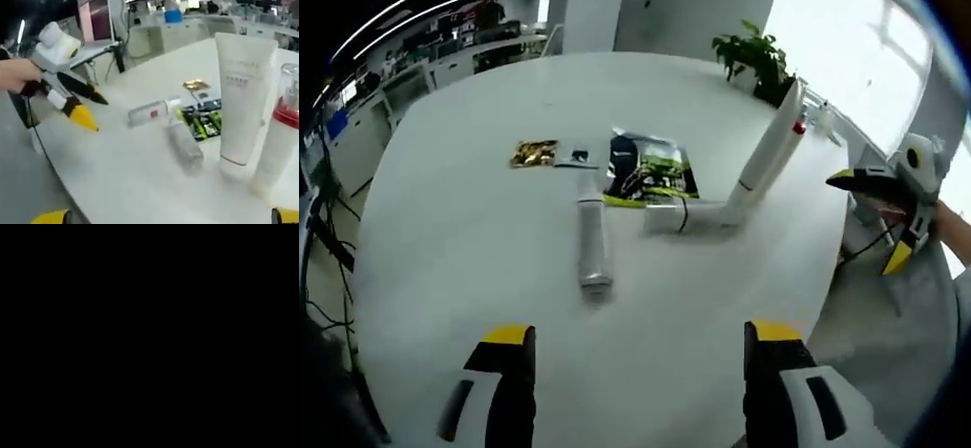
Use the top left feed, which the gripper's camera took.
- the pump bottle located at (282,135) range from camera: 12.3 cm.
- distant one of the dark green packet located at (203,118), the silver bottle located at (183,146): The dark green packet.
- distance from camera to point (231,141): 18.7 cm.
